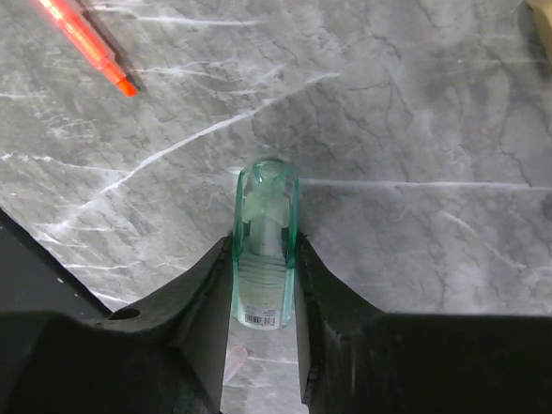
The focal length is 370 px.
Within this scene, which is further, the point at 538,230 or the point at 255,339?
the point at 255,339

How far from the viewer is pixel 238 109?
4.55 inches

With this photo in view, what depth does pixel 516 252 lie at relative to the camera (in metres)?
0.140

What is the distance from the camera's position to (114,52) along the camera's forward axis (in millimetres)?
108

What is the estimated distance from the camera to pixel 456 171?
121 mm

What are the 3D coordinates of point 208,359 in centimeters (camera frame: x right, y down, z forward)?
(-1.6, 3.7, 9.1)

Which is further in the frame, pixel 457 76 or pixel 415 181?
pixel 415 181

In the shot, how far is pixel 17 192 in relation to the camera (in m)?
0.149

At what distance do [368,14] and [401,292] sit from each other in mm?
115

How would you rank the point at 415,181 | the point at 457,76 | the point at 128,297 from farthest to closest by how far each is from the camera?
the point at 128,297
the point at 415,181
the point at 457,76

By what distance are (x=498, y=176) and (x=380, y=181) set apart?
0.038 metres

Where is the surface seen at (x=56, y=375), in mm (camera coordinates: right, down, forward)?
(-22, 16, 36)

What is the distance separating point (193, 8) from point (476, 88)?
0.269 ft

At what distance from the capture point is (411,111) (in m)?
0.110

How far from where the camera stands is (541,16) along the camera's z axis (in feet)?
0.279

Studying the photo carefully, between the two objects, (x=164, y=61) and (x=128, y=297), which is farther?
(x=128, y=297)

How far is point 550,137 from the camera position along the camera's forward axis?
11.0 centimetres

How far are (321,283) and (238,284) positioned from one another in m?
0.054

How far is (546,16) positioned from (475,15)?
0.016 m

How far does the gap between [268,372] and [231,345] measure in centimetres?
3.3

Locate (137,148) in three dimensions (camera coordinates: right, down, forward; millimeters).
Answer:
(-49, -20, 129)

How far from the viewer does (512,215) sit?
5.10 inches

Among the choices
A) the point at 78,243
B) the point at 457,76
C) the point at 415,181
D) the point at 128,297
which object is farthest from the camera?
the point at 128,297
